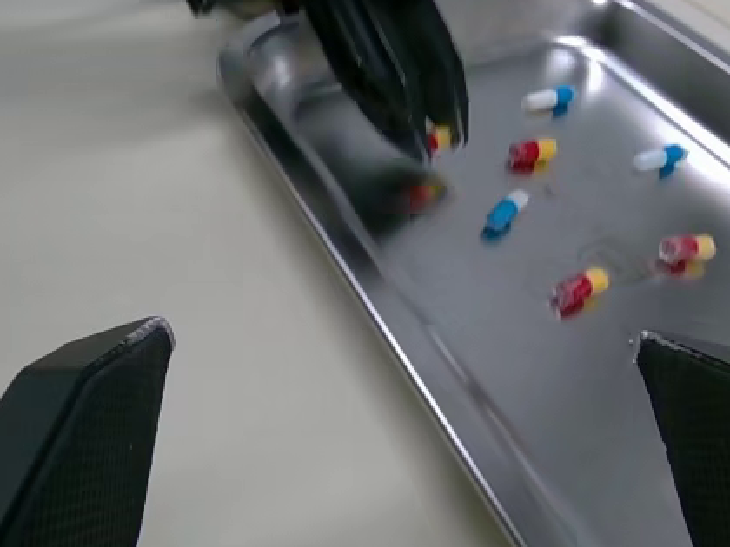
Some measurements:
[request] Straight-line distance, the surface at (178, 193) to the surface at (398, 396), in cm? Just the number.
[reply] 10.8
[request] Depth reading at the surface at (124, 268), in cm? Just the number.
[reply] 21.0
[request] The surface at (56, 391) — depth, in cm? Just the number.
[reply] 7.0
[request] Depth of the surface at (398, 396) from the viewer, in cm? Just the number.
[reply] 18.6
